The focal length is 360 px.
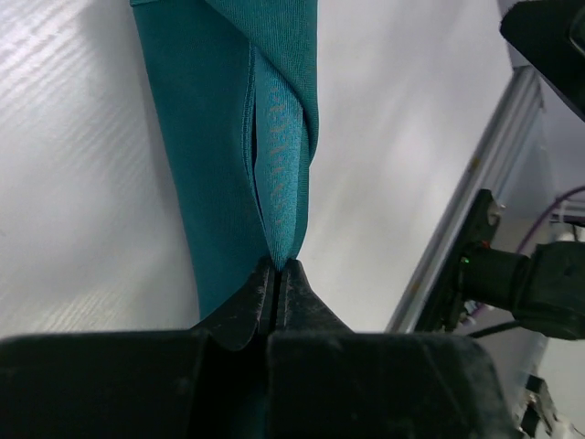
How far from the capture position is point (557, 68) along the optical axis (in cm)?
16.8

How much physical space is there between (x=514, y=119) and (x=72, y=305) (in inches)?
21.01

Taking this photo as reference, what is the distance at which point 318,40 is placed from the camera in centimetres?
23.1

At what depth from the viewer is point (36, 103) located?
0.460 feet

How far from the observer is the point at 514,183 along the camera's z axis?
50.7cm

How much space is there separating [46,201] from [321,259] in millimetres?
174

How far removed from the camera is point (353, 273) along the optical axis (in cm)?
29.4

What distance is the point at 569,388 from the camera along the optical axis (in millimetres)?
827

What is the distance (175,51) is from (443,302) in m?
0.361

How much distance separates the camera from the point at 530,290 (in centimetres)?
33.1

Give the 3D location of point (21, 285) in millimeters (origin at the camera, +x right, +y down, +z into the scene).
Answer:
(-113, 25, 147)

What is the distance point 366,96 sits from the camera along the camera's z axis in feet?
0.887

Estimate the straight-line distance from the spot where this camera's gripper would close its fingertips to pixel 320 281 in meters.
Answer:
0.124

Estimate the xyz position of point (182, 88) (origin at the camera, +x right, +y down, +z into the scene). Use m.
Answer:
(-0.049, -0.059, 0.154)

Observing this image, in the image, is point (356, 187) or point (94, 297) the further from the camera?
point (356, 187)

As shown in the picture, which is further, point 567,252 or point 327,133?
point 567,252

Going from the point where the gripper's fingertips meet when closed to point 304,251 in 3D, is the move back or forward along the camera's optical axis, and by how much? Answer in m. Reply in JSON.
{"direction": "forward", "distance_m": 0.103}

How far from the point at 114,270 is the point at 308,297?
116mm

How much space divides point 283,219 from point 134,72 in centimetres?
10.2

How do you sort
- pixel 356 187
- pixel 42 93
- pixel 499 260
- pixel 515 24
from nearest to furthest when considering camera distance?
pixel 42 93 → pixel 515 24 → pixel 356 187 → pixel 499 260

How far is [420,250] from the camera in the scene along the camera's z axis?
1.195 ft

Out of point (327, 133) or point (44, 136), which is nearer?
point (44, 136)

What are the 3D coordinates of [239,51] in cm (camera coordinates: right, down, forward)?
(-2.1, -6.7, 13.7)

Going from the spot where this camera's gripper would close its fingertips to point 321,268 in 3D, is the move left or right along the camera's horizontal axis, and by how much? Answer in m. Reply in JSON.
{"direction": "right", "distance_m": 0.025}

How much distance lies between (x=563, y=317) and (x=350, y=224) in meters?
0.209

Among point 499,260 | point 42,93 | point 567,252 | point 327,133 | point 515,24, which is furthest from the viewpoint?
point 499,260

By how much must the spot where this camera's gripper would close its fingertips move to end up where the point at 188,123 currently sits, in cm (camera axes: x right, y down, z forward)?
(-4.1, -6.1, 0.8)
